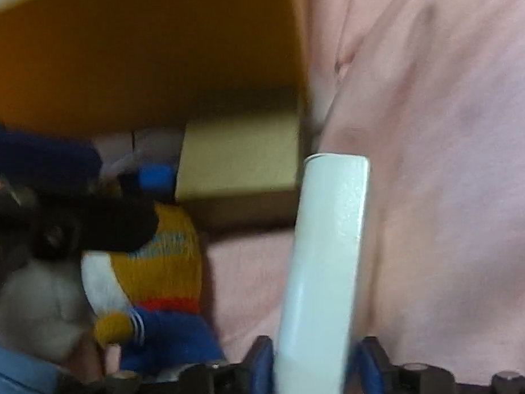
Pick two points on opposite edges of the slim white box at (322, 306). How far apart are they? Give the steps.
Physical size ~ 2.2 cm
Endpoints: (283, 300), (354, 311)
Size in pixels = sqrt((354 - 283)**2 + (311 - 300)**2) = 72 px
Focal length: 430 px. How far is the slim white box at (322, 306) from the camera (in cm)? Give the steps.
Distance from the camera = focal length * physical size / size in pixels = 430 * 2.2 / 72 = 13.1 cm
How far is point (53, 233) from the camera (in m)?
0.098
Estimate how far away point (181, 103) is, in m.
0.207
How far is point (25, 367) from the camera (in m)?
0.140
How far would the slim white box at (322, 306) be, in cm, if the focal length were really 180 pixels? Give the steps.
Distance from the camera = focal length * physical size / size in pixels = 180 * 2.2 / 72 = 5.5 cm
